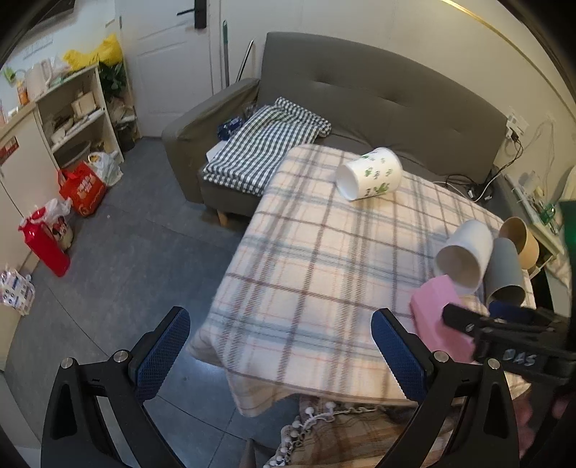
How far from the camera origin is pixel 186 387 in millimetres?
552

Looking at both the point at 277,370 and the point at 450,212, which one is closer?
the point at 277,370

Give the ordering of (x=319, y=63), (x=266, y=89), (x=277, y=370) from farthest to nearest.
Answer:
(x=266, y=89), (x=319, y=63), (x=277, y=370)

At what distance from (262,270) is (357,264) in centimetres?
10.8

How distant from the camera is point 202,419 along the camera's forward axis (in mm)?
497

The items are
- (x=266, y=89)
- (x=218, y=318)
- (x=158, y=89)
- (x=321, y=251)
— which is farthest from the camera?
(x=158, y=89)

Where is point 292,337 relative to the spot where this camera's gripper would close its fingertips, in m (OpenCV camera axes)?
(0.012, 0.048, 0.060)

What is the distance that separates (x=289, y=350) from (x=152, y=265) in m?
0.81

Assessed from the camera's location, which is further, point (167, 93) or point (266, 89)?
point (167, 93)

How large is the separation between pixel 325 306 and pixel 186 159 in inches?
26.28

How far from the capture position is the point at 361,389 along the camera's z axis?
16.1 cm

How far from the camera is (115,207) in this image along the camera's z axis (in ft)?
3.22

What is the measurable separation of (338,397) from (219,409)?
0.56m

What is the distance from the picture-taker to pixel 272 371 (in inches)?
6.73

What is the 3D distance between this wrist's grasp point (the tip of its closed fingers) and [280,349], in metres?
0.08

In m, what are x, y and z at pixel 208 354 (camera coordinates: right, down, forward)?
(-0.075, 0.114, 0.205)

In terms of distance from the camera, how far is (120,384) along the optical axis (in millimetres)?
47

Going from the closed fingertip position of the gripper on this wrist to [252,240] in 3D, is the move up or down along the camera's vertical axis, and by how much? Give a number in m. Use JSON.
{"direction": "up", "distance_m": 0.042}

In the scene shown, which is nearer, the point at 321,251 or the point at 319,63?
the point at 321,251

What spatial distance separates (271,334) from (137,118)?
196.1 cm

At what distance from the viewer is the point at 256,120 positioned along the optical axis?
717 millimetres

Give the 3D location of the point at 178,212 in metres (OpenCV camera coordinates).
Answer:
(-0.482, -0.165, 0.968)

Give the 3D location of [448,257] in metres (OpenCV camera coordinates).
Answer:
(0.216, 0.014, 0.223)

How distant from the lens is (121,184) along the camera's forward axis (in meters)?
1.10

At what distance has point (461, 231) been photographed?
210mm

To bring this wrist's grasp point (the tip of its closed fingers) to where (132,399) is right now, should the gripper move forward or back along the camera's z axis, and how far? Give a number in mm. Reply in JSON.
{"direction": "back", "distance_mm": 87}

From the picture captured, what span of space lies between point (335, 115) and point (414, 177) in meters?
0.61
